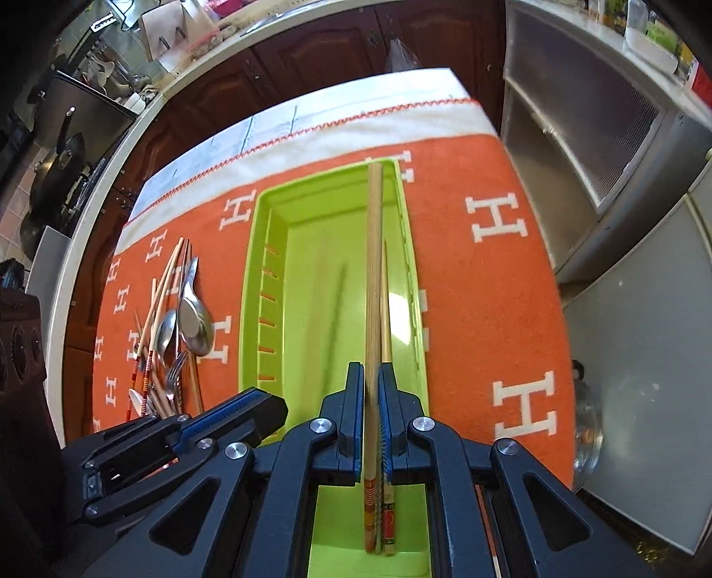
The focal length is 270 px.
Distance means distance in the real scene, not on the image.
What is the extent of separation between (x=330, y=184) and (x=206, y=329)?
0.174 metres

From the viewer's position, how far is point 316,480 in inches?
2.60

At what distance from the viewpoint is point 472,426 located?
15.5cm

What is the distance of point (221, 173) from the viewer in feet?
1.015

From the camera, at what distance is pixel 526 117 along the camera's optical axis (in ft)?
1.822

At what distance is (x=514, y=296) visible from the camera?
0.173 meters

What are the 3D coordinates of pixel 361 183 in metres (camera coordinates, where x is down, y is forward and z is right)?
(-0.094, 0.200, -0.005)

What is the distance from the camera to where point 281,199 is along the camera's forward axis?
20.9 centimetres

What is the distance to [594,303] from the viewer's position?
1.591 feet

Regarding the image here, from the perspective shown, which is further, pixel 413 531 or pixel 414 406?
pixel 413 531

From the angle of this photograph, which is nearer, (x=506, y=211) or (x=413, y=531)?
(x=413, y=531)

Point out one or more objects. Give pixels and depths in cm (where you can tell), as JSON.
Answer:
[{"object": "orange-clothed worktop", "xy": [467, 289], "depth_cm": 18.4}, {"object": "chopstick", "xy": [374, 267]}, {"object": "green tray", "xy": [263, 249], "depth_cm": 20.4}]

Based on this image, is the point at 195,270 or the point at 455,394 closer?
the point at 455,394

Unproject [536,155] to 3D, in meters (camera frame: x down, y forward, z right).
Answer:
(-0.425, 0.589, 0.485)

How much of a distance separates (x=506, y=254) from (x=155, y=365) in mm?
372

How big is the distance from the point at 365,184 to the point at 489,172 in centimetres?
11.4

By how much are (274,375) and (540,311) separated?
19.9 cm

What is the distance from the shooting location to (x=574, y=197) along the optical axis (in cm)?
45.9
